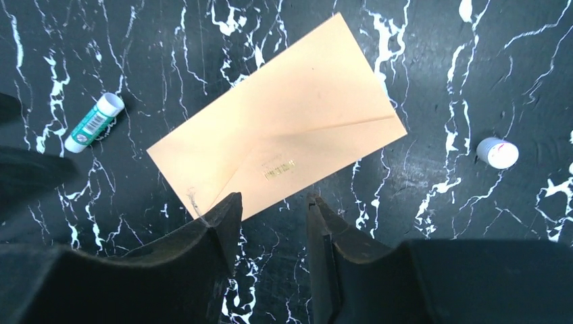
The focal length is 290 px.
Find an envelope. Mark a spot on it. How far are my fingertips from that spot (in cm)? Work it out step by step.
Where the fingertips would meet: pixel (271, 199), depth ≈ 14.9 cm
Envelope: pixel (305, 117), depth ≈ 25.2 cm
Ahead = object depth - fingertip depth = 25.2 - 14.9 = 10.3 cm
Right of the fingertips ≈ 2.3 cm
Down from the fingertips ≈ -5.8 cm
Straight-line distance = √(ahead² + right² + down²) = √(10.3² + 2.3² + (-5.8)²) = 12.0 cm
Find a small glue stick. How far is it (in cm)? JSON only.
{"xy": [108, 106], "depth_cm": 27.2}
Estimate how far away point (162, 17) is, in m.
0.255
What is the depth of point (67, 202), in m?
0.337
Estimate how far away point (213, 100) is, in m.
0.266
